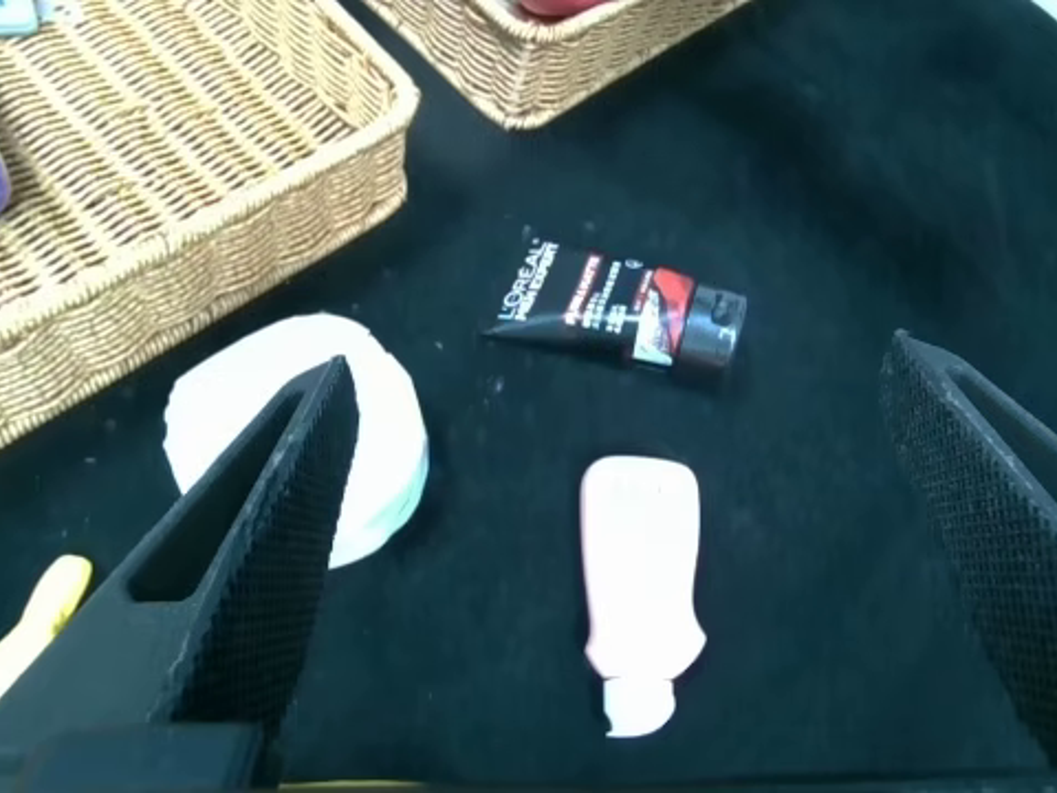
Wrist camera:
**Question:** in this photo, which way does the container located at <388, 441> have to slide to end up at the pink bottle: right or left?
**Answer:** right

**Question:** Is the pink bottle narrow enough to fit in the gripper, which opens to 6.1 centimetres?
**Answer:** yes

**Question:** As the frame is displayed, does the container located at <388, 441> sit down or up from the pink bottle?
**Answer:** up

